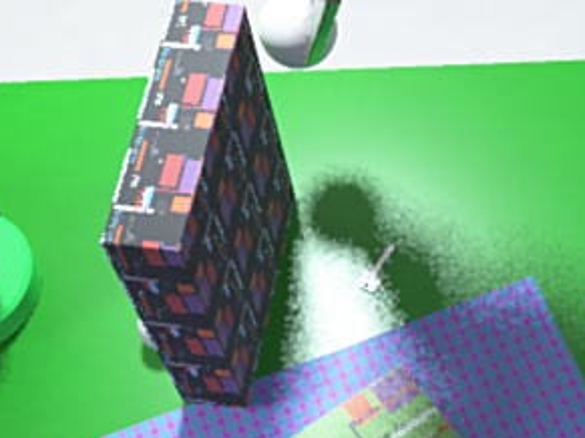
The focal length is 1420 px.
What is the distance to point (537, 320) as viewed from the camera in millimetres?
1238

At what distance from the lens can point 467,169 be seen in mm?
1330

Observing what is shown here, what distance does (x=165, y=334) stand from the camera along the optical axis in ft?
3.704

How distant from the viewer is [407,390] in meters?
1.198
